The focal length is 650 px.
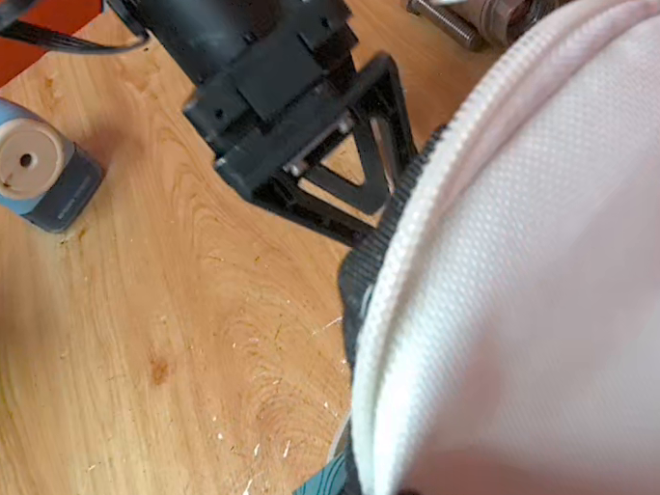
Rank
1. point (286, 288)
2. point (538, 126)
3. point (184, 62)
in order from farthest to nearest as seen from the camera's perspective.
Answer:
point (286, 288) > point (184, 62) > point (538, 126)

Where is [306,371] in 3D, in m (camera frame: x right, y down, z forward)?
(-0.011, 0.057, 0.344)

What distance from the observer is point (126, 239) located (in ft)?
1.461

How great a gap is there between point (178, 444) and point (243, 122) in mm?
202

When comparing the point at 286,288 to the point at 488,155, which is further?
the point at 286,288

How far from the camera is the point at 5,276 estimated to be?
481mm

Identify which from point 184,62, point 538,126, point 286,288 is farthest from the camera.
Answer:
point 286,288

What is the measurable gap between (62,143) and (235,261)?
5.86 inches

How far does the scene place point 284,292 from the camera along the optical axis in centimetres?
37.1

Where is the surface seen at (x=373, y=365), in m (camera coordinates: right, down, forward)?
(0.007, 0.015, 0.093)

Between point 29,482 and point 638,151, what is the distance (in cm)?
39.0

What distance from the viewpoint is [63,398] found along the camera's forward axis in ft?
1.344

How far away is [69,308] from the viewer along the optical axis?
0.440 meters

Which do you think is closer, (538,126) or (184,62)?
(538,126)

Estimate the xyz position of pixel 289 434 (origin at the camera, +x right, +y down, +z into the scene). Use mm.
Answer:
(-18, 83, 334)

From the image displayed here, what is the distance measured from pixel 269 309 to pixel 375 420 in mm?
280

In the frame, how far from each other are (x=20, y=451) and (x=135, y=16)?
271 mm

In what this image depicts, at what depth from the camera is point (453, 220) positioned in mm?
92

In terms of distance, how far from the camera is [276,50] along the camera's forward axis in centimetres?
20.9

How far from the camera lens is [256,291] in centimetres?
38.0

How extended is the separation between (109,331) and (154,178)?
10.1 cm

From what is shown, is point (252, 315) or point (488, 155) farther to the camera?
point (252, 315)

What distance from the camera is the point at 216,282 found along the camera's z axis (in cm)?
39.6
